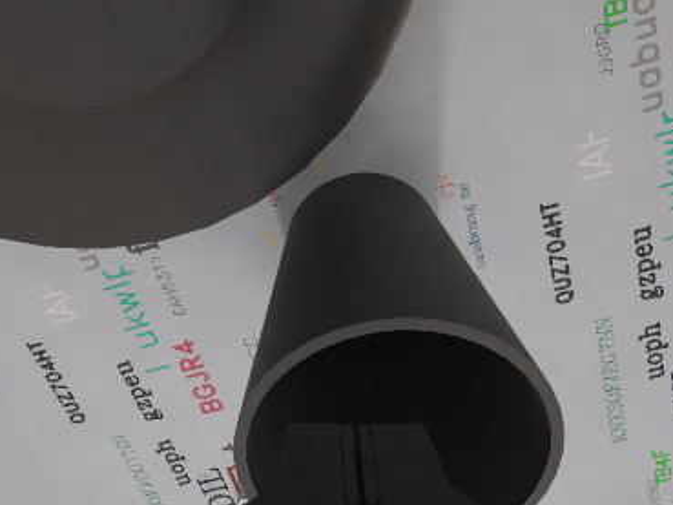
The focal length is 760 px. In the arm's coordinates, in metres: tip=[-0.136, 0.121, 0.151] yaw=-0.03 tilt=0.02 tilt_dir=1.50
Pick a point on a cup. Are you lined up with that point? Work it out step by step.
Cup: pixel (434, 380)
Where the gripper would land: (325, 147)
Gap right in the picture ≈ 0.033 m
Gap up in the picture ≈ -0.057 m
Picture right, in the arm's axes = (cos(yaw), sin(yaw)) = (cos(-0.03), sin(-0.03)) = (1.000, -0.030)
Picture up, in the arm's axes = (-sin(yaw), cos(yaw)) = (0.030, 1.000)
Move = gap right * picture right + gap up * picture up = 0.033 * (1.000, -0.030) + (-0.057) * (0.030, 1.000) = (0.031, -0.058) m
New position = tip + move = (-0.136, 0.121) + (0.031, -0.058) = (-0.105, 0.063) m
Length of the move = sqrt(0.031^2 + (-0.058)^2) = 0.066 m
Lined up (within 0.02 m)? 0.066 >= 0.02, so no
